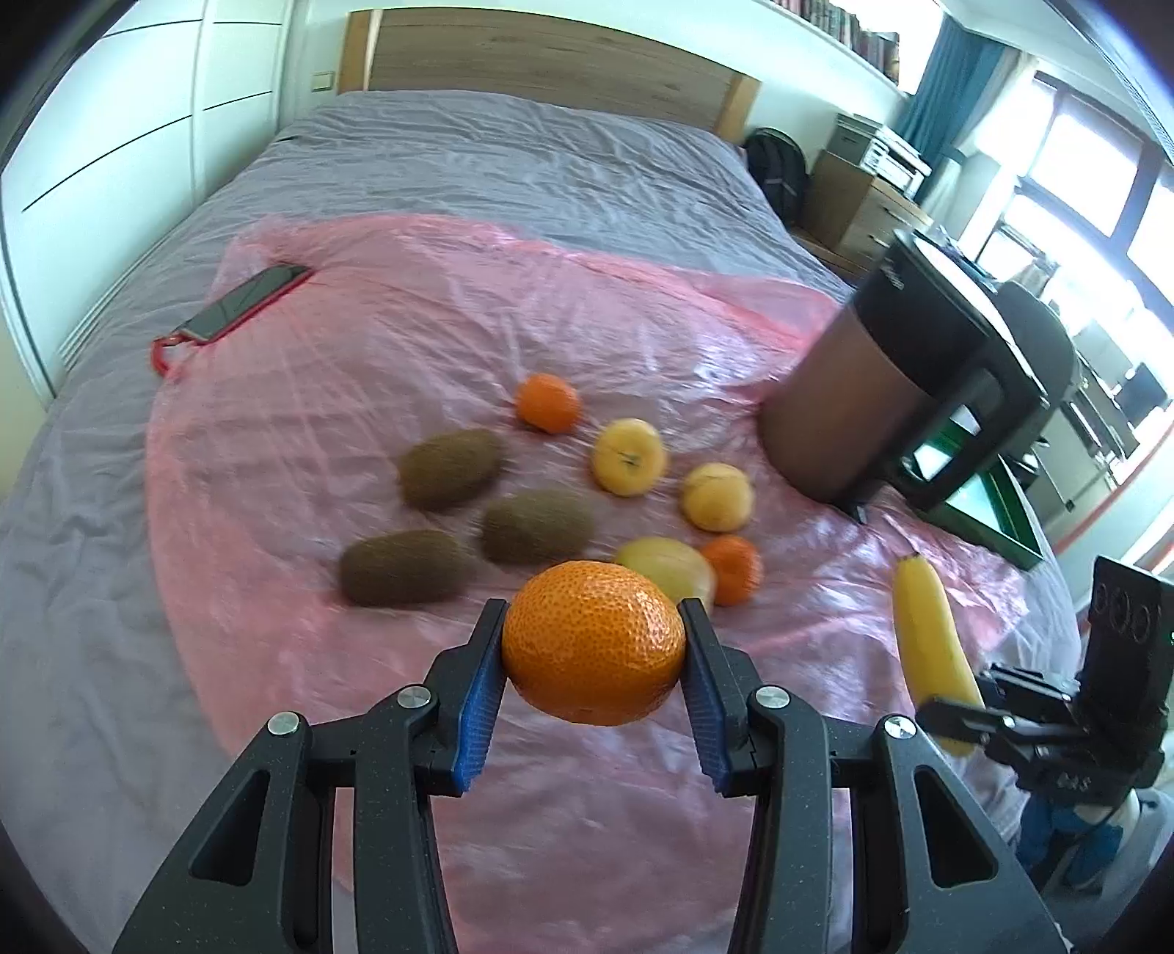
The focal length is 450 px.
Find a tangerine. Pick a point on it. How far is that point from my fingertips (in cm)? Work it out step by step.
Where the fingertips would meet: pixel (588, 613), depth ≈ 13.1 cm
Tangerine: pixel (593, 641), depth ≈ 8.9 cm
Forward = object depth − fingertip depth = 8.9 − 13.1 = -4.2 cm
Right of the fingertips ≈ 0.1 cm
Down from the fingertips ≈ -0.5 cm
Total distance = √(forward² + right² + down²) = √((-4.2)² + 0.1² + (-0.5)²) = 4.2 cm
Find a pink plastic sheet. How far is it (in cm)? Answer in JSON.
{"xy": [412, 352], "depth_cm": 31.8}
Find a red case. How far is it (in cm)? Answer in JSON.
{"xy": [243, 301], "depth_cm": 34.0}
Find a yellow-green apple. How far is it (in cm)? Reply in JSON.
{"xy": [672, 561], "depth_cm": 23.8}
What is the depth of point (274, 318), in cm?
32.2
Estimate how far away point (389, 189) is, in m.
0.546
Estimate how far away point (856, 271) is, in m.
1.570
